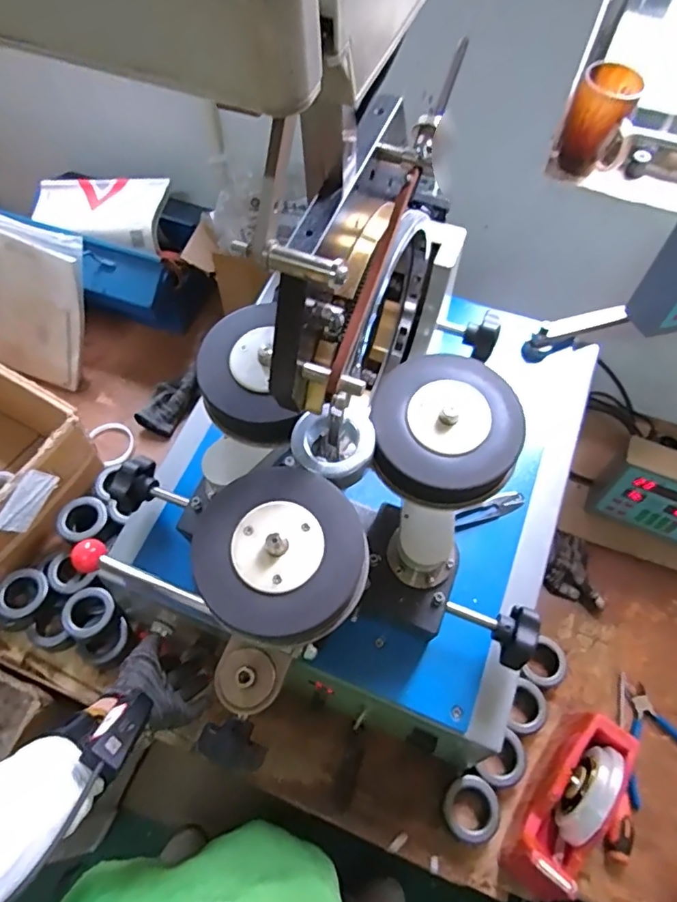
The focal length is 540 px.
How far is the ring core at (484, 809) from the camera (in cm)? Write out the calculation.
Opposite edges: (470, 773), (470, 845)
True span: about 8.9 cm
Span in the image = 845 - 773 = 72 px
Distance from the camera = focal length * true span / span in the image = 540 * 8.9 / 72 = 66.8 cm
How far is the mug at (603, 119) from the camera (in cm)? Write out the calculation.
Opposite edges: (625, 65), (561, 171)
True span: about 17.6 cm
Span in the image = sqrt((625 - 561)^2 + (171 - 65)^2) = 124 px
Distance from the camera = focal length * true span / span in the image = 540 * 17.6 / 124 = 76.6 cm
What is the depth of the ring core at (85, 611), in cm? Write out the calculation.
Opposite edges: (88, 587), (88, 639)
True span: about 7.2 cm
Span in the image = 639 - 587 = 52 px
Distance from the camera = focal length * true span / span in the image = 540 * 7.2 / 52 = 74.8 cm
